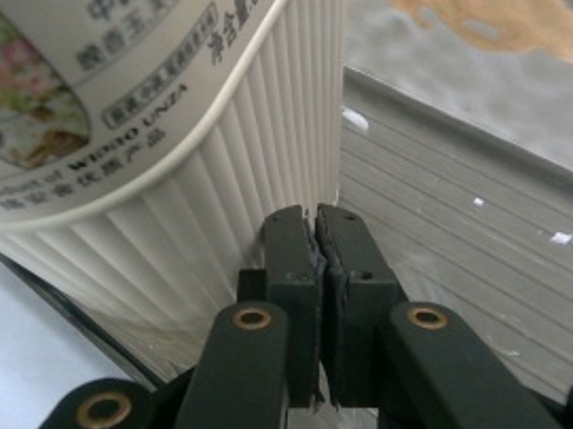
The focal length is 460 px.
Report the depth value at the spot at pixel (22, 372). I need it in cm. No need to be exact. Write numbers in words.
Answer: Sixteen centimetres
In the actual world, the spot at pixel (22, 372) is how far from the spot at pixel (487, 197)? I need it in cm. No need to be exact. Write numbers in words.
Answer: Nineteen centimetres
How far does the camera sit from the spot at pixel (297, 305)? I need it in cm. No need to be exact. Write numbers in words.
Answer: Eight centimetres
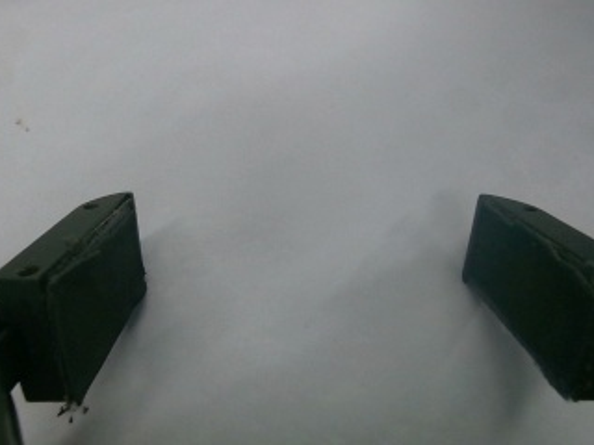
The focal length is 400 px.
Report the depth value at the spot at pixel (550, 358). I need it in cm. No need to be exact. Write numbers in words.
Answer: Seven centimetres
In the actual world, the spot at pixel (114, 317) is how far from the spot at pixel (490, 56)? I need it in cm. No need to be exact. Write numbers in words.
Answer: Fourteen centimetres
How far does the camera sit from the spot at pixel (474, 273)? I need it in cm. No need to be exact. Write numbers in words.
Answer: Ten centimetres
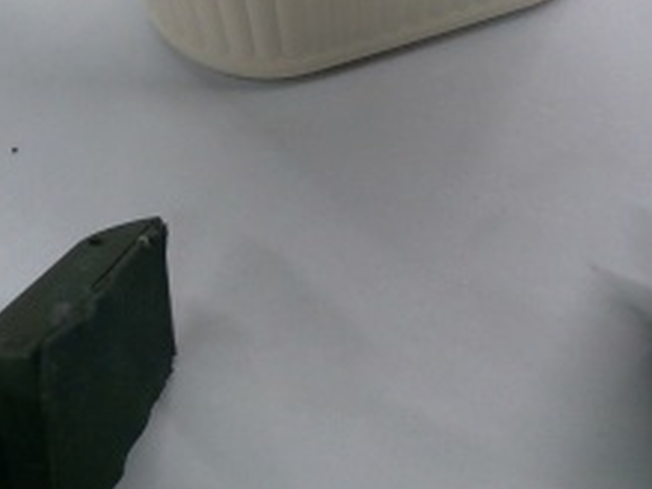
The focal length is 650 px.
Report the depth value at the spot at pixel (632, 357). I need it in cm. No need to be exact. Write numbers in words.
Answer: Ten centimetres
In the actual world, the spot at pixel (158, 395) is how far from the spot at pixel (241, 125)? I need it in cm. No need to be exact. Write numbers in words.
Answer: Five centimetres
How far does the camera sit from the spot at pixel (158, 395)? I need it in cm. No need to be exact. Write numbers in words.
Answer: Ten centimetres
